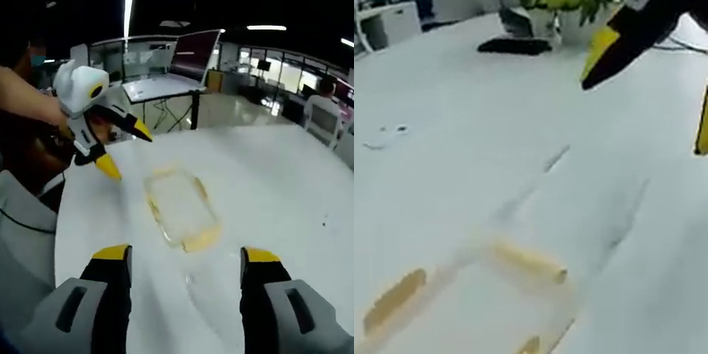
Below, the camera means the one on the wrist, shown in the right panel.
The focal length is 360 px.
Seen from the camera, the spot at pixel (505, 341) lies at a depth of 226mm.
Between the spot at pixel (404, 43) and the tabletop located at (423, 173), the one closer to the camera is the tabletop located at (423, 173).
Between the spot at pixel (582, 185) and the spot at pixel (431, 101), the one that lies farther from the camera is the spot at pixel (431, 101).
